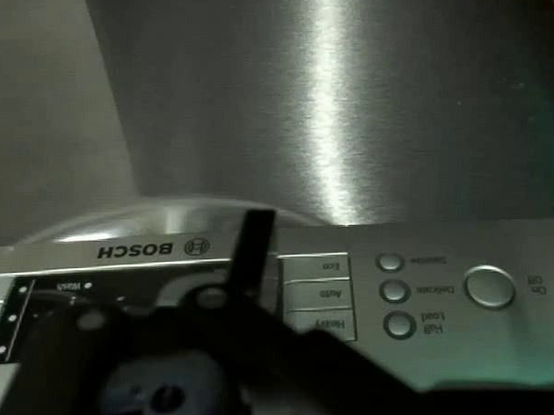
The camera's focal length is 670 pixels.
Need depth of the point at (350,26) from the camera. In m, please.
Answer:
The point at (350,26) sits about 0.552 m away.
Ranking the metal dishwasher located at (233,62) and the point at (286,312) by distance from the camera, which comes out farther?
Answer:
I think the metal dishwasher located at (233,62).
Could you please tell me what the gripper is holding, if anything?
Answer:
Nothing that can be seen.
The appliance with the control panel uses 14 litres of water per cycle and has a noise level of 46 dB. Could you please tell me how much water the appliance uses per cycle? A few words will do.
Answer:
14 litres
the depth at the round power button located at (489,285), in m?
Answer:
Close to 0.285 m.
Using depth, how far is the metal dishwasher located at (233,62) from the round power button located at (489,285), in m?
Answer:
They're about 0.300 m apart.
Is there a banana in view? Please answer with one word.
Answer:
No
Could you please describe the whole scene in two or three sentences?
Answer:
The photo shows a close view of a silver Bosch appliance's control panel, which appears upside down, with a brushed metal surface beyond it. The panel has round buttons and labels such as Eco, Auto and Heavy. A dark, blurry gripper reaches in from the bottom of the view.
